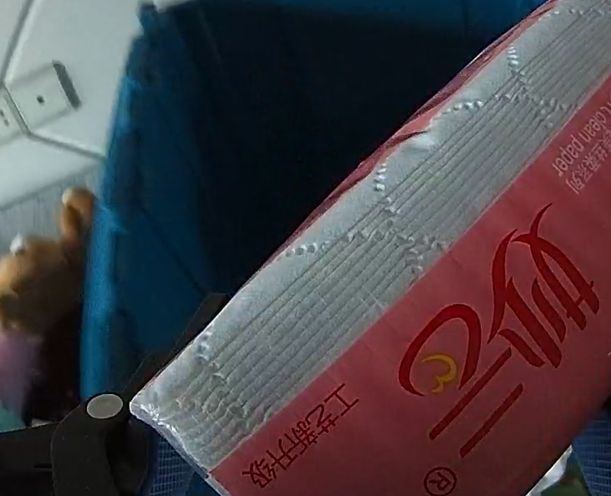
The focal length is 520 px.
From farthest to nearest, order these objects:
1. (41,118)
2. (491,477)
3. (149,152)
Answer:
(41,118)
(149,152)
(491,477)

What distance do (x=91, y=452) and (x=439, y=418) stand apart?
54mm

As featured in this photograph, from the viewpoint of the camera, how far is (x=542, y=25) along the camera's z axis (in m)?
0.07

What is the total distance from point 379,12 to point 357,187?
1.323ft

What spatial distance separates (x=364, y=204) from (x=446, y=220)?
0.47 inches

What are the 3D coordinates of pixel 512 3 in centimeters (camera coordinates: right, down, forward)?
(19.9, -23.6, 43.1)

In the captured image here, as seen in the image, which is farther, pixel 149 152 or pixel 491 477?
pixel 149 152

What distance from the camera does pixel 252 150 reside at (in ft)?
1.66

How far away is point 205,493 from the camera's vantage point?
0.19 m

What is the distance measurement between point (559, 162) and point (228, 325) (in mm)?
54

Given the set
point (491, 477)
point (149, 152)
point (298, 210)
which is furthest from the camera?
point (298, 210)

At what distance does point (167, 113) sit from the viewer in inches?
12.71

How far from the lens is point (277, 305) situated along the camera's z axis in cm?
7.1

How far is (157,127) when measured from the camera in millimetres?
298

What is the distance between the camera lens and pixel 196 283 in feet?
0.92

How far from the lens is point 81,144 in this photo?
29.14 inches

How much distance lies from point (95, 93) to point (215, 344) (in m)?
0.73

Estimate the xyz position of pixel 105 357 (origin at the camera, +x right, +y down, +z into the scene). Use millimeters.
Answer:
(-74, 42, 178)

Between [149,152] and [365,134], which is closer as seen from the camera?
[149,152]

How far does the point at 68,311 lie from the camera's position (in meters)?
0.49

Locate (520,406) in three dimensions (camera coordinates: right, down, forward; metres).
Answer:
(0.029, 0.024, 0.067)

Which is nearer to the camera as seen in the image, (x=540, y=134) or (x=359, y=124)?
(x=540, y=134)

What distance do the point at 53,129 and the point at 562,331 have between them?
2.575 feet
